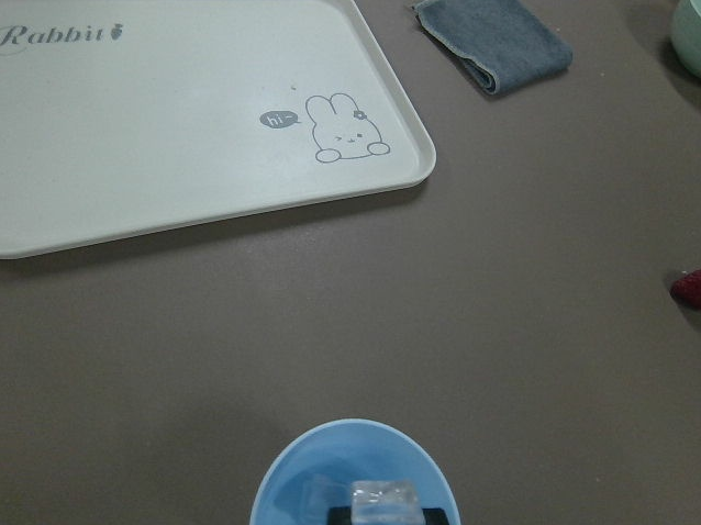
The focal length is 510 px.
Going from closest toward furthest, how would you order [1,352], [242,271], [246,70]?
[1,352] < [242,271] < [246,70]

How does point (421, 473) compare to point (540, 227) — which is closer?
point (421, 473)

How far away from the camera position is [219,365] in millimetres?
274

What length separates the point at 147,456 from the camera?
0.24m

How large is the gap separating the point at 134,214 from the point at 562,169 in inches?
13.09

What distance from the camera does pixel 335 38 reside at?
427 millimetres

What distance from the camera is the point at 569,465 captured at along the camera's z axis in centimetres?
30.0

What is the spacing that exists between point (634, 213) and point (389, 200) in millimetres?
219

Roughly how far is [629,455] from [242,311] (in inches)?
9.91

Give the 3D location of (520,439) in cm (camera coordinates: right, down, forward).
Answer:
(10.0, 10.4, 29.9)

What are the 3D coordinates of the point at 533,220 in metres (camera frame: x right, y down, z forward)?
(0.139, -0.032, 0.390)

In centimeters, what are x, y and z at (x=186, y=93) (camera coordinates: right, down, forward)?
(-11.4, -11.8, 35.7)

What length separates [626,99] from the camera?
19.90 inches

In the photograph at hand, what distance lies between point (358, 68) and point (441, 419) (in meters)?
0.28

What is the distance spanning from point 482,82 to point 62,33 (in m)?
0.33

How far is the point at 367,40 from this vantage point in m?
0.43

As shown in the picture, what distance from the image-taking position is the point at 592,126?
0.47 metres

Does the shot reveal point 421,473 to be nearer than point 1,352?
Yes

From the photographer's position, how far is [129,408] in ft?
0.83

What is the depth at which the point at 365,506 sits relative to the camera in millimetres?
149

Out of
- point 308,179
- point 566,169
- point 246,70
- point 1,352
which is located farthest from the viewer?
point 566,169

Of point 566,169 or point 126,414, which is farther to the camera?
point 566,169

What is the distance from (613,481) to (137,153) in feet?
1.16
